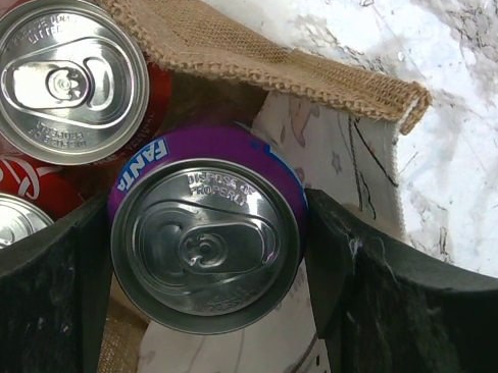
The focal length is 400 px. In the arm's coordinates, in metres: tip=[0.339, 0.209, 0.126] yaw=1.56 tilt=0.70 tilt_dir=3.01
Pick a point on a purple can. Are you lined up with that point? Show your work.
Purple can: at (204, 257)
Where the gripper would land if lowered vertically: (212, 195)
Error right in the picture ≈ -0.005 m
Error up in the picture ≈ -0.007 m
Picture right, in the arm's axes = (cos(yaw), sin(yaw)) = (cos(1.56), sin(1.56)) = (0.011, 1.000)
Picture up, in the arm's axes = (-sin(yaw), cos(yaw)) = (-1.000, 0.011)
Move = error right * picture right + error up * picture up = -0.005 * (0.011, 1.000) + (-0.007) * (-1.000, 0.011) = (0.007, -0.005) m
Goal = tip + move = (0.339, 0.209) + (0.007, -0.005) = (0.346, 0.204) m
Length of the move = sqrt(0.007^2 + (-0.005)^2) = 0.009 m
Lined up (within 0.02 m)? 0.009 < 0.02, so yes
